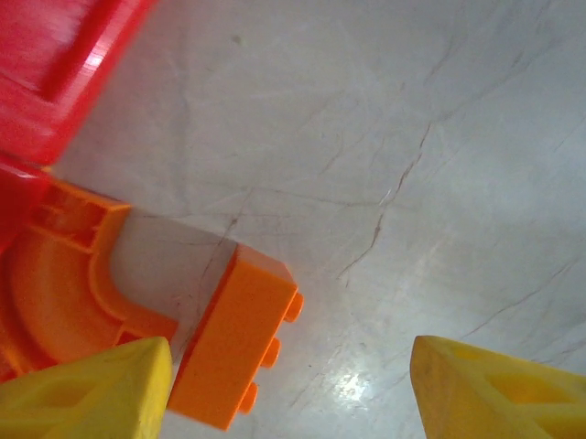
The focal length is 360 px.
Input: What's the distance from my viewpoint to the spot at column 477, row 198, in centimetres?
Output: 14.1 centimetres.
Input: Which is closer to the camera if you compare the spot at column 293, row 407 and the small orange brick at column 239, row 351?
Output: The small orange brick at column 239, row 351.
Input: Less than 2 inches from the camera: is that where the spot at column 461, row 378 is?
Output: No.
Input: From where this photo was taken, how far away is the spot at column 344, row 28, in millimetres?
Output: 129 millimetres.
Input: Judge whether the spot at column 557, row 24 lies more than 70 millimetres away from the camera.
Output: Yes.
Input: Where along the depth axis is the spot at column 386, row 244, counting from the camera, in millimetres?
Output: 138 millimetres.
